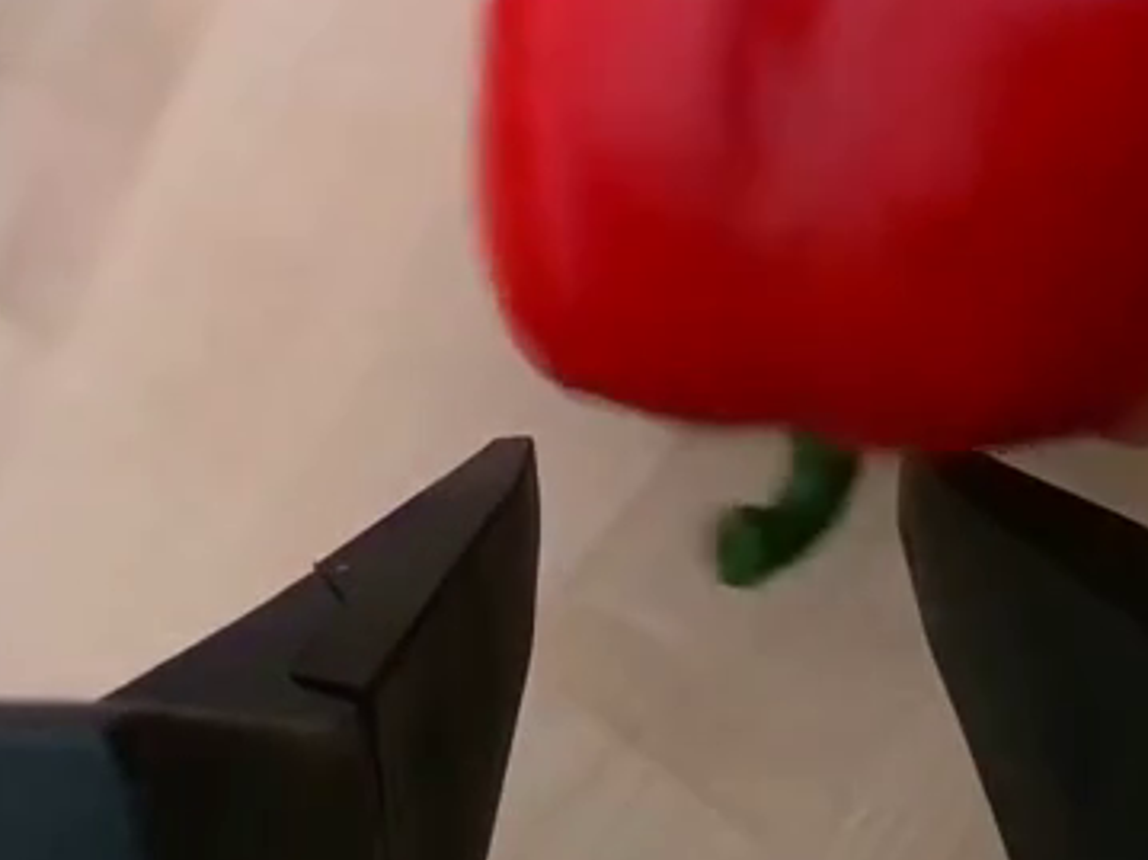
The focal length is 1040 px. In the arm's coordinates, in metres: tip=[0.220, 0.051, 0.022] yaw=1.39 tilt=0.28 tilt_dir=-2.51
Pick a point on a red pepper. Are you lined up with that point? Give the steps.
Red pepper: pixel (980, 20)
Where the gripper would land: (749, 418)
Offset right in the image ≈ 0.019 m
Offset up in the image ≈ 0.044 m
Image right, in the arm's axes = (cos(yaw), sin(yaw)) = (cos(1.39), sin(1.39)) = (0.180, 0.984)
Image up, in the arm's axes = (-sin(yaw), cos(yaw)) = (-0.984, 0.180)
Move = offset right × image right + offset up × image up = 0.019 × (0.180, 0.984) + 0.044 × (-0.984, 0.180) = (-0.040, 0.027) m
Target = tip + move = (0.220, 0.051) + (-0.040, 0.027) = (0.180, 0.078) m
Length of the move = √((-0.040)² + 0.027²) = 0.048 m
Lined up (within 0.02 m)? 0.048 ≥ 0.02, so no
